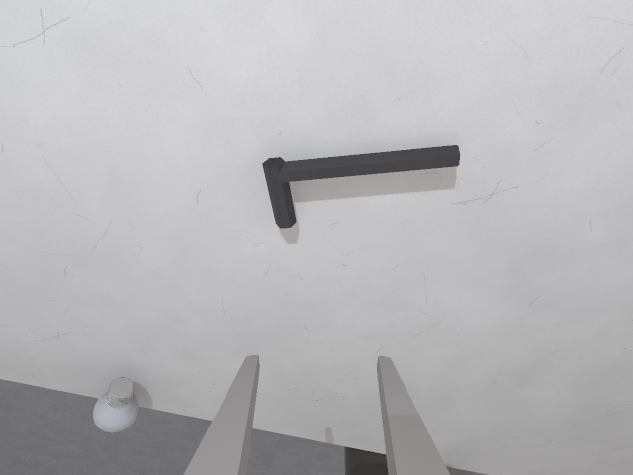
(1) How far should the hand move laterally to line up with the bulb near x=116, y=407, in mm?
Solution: Close to 124 mm to the left.
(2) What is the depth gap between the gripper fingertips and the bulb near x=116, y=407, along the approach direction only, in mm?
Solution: 67 mm in the pointing direction.
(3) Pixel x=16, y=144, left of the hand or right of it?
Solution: The answer is left.
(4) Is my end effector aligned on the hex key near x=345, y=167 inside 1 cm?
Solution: no
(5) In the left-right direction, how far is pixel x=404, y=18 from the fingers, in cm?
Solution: About 3 cm to the right.
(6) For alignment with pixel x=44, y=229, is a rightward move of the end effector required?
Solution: no
